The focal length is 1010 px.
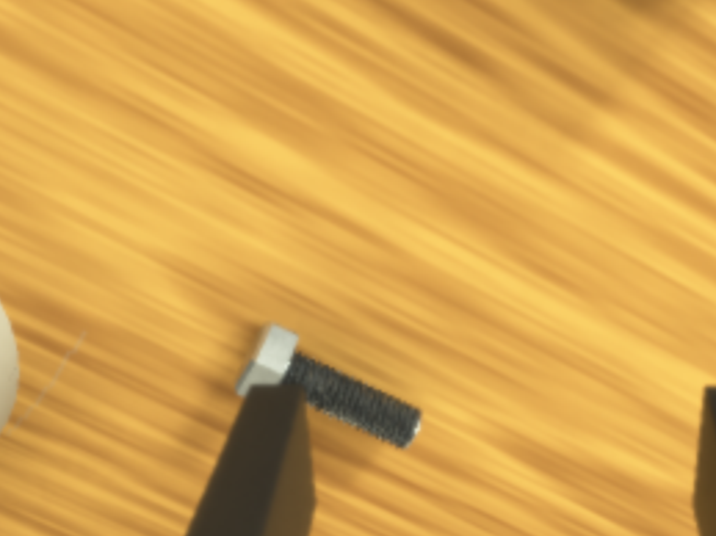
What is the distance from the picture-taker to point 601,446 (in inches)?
7.38

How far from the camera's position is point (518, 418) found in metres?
0.186

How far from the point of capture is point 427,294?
0.175 metres

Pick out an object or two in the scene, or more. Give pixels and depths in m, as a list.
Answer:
- bolt [327,388]: 0.177 m

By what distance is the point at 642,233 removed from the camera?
0.542 ft

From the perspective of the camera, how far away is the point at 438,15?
0.151 meters

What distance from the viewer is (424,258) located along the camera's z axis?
17.2 cm

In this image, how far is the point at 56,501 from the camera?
0.677 feet
